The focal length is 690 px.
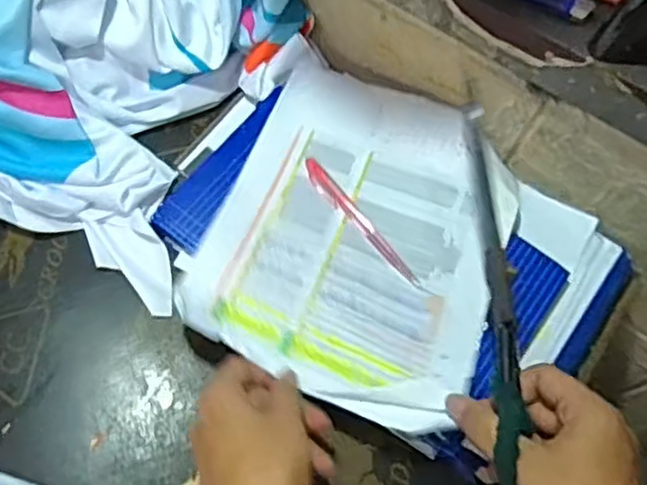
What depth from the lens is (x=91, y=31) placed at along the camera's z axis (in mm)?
552

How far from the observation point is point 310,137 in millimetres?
608

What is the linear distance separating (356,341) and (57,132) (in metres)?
0.296

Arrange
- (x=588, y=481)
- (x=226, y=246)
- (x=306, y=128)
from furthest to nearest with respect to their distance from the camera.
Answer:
(x=306, y=128) > (x=226, y=246) > (x=588, y=481)

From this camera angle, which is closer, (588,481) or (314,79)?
(588,481)

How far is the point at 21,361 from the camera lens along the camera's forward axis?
0.524 metres

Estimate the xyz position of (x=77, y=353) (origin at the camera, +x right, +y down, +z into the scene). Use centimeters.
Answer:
(-19.5, 8.8, 53.3)

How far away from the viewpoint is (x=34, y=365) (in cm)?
52.4

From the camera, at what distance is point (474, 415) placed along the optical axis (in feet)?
1.556

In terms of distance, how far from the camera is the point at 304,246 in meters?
0.556

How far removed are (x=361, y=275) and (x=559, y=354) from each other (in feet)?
0.529

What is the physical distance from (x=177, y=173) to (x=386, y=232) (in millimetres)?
185

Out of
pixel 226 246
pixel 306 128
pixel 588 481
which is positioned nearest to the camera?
pixel 588 481

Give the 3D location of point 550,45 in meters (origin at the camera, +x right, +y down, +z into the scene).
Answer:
(0.154, -0.139, 0.505)

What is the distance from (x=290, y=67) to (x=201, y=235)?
0.179 meters

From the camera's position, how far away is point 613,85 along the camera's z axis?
1.645 ft

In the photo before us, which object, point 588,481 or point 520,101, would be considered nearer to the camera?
point 588,481

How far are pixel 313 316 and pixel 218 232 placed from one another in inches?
4.08

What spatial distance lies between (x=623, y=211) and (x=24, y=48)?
504 mm

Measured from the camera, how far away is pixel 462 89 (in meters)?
0.595

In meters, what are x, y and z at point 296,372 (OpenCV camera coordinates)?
(-0.022, 0.090, 0.504)

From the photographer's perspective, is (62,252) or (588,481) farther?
(62,252)

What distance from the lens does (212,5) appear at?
589 millimetres
